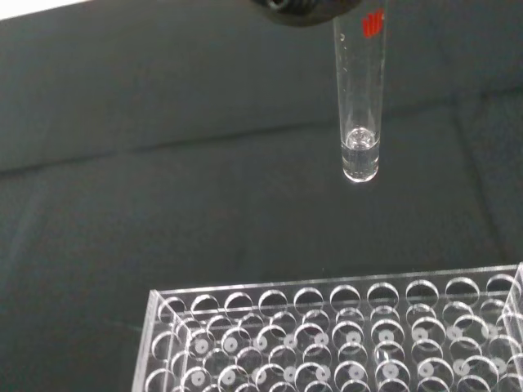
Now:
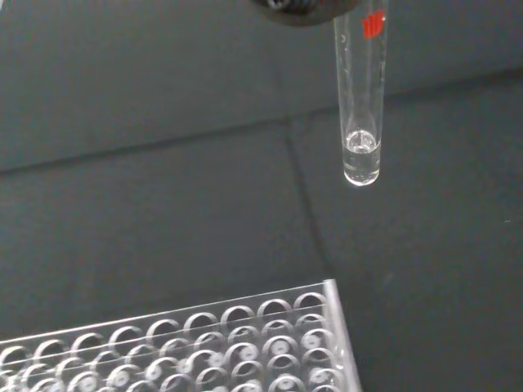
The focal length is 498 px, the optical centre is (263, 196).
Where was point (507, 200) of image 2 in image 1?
out of view
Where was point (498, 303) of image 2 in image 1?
out of view
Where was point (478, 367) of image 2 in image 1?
out of view
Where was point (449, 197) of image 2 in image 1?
out of view
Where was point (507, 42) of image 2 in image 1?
out of view
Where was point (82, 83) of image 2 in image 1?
[253, 79]
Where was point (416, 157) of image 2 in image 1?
out of view
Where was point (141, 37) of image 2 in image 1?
[308, 36]
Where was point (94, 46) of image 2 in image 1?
[263, 45]
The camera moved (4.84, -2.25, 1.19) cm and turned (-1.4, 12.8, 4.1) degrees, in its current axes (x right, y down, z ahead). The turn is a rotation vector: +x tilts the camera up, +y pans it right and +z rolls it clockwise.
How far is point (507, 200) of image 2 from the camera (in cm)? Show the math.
Match in image 1: out of view, so can't triangulate
Depth by eye ≈ 42.8 cm
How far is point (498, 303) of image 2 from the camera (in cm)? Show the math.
Match in image 1: out of view, so can't triangulate
Depth by eye ≈ 37.7 cm
